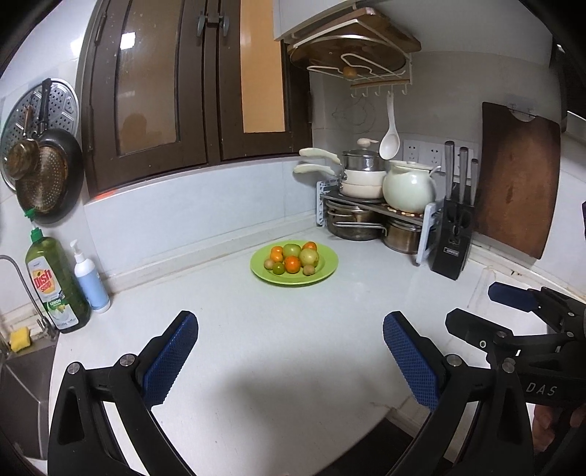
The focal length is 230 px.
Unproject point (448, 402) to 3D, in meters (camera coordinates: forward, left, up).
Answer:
(0.045, -0.050, -0.049)

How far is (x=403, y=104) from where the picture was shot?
573mm

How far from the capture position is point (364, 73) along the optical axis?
18.79 inches

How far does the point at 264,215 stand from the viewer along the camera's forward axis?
2.300ft

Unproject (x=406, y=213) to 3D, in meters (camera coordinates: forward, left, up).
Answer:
(0.536, -0.309, 0.094)

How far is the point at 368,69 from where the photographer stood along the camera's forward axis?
444 millimetres

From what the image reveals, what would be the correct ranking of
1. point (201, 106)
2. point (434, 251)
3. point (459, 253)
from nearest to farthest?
point (459, 253) → point (201, 106) → point (434, 251)

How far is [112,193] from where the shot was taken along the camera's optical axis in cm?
42.2

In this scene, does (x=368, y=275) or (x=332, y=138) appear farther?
(x=332, y=138)

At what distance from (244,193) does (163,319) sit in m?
0.41

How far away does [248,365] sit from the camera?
0.31m

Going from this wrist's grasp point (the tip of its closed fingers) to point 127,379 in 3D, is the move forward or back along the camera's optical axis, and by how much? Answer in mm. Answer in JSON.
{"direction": "back", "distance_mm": 76}

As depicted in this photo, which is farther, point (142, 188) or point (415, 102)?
point (415, 102)

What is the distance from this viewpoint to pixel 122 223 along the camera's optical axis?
0.45 metres

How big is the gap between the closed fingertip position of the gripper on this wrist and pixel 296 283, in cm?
35.1

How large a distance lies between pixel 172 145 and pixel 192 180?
13.2 cm

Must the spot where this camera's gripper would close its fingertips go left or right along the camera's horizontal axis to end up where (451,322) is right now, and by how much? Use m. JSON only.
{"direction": "right", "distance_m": 0.112}

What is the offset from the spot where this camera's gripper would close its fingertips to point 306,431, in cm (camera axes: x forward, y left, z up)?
(7.8, -1.9, -19.2)

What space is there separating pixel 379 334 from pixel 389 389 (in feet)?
0.37

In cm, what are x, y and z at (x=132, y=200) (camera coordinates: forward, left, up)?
(44.9, 39.3, 11.9)

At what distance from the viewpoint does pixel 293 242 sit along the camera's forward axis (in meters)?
0.67

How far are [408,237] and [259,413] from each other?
576 mm

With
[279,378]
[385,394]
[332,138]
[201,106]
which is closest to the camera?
[385,394]

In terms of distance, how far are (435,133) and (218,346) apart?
0.81 m

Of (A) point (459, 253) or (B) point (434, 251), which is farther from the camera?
(B) point (434, 251)

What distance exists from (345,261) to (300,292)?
176 mm

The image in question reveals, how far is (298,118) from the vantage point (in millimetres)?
716
